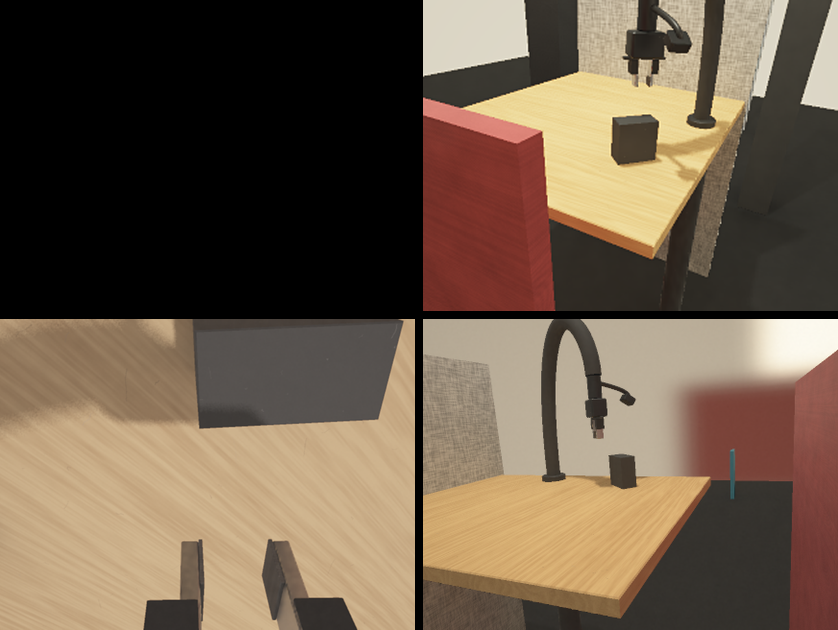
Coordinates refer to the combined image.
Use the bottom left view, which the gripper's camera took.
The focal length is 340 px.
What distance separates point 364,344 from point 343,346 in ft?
0.033

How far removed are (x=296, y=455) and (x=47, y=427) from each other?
216mm

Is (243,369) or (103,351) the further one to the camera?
(103,351)

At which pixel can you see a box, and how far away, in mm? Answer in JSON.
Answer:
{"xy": [292, 370], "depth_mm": 166}

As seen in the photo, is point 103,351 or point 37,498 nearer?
point 103,351

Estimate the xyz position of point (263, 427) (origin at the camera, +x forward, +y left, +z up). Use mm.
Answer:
(292, -48, 40)

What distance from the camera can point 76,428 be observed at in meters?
0.284

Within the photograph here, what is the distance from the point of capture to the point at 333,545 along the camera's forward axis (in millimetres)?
373

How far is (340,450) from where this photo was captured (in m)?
0.309

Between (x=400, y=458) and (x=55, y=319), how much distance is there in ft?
1.021

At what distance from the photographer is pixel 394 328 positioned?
15.8cm

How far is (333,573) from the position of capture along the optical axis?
1.306 ft

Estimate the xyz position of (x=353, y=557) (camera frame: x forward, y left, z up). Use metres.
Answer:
(0.384, -0.163, -0.093)

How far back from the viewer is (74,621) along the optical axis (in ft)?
1.384

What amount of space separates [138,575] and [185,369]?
9.31 inches

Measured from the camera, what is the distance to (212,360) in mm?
162

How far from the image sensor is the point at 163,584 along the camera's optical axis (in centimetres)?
39.3

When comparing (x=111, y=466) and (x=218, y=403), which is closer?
(x=218, y=403)
